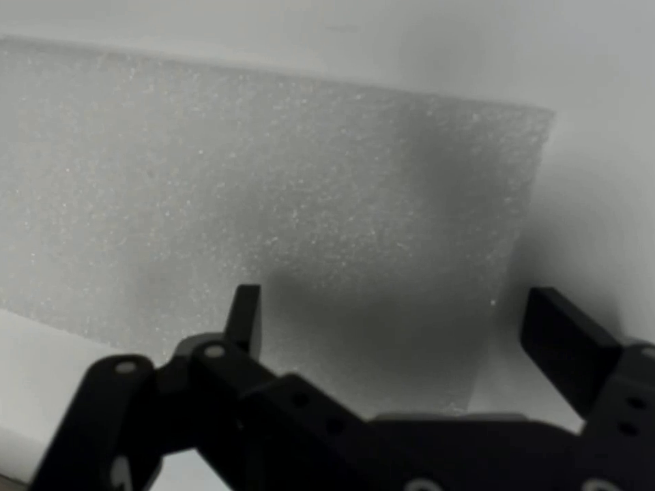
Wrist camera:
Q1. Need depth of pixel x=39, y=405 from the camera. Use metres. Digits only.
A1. 0.217

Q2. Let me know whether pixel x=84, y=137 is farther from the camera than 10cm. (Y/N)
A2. Y

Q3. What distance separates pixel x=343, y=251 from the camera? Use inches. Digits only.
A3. 7.1

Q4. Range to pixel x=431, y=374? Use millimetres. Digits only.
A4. 174

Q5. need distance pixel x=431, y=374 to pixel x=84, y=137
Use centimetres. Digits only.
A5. 16.8

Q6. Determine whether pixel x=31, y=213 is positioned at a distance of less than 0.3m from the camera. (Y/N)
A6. Y

